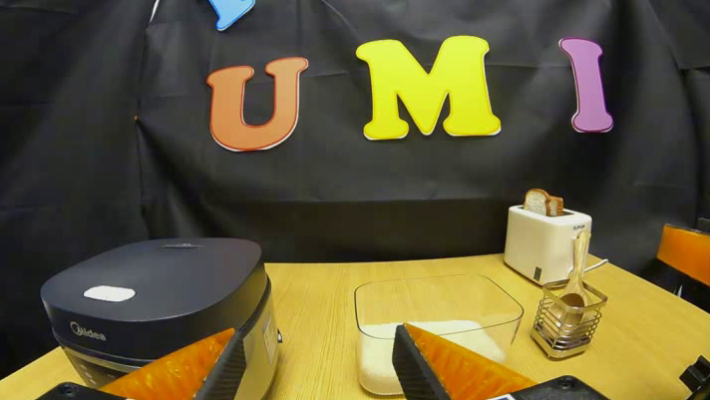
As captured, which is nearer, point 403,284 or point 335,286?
point 403,284

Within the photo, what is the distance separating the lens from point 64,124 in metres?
0.576

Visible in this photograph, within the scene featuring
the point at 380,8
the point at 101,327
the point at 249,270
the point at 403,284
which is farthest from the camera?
the point at 380,8

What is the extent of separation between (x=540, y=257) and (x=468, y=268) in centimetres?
19.1

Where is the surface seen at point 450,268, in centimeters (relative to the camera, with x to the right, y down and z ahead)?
(22.6, 18.2, 70.4)

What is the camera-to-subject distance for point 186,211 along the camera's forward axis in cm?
83.5

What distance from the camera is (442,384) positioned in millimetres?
89

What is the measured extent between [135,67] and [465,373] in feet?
3.709

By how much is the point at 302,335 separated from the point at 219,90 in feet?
2.455

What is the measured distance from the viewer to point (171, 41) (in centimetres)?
77.4

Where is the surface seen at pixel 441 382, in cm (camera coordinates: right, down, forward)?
(3.2, 7.2, 9.1)

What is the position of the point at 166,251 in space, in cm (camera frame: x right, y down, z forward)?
(-20.9, 6.7, 30.4)

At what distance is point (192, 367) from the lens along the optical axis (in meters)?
0.095

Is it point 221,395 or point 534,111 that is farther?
point 534,111

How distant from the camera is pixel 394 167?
2.441ft

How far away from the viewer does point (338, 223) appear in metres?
0.783

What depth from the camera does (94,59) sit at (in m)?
0.613

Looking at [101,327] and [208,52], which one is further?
[208,52]

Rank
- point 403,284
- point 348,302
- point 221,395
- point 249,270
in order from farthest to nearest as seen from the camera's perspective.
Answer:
point 348,302 → point 403,284 → point 249,270 → point 221,395

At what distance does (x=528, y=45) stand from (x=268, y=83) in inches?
27.29

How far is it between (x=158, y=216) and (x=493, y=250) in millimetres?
962

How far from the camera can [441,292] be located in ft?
1.336

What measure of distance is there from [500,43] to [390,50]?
28.3 cm
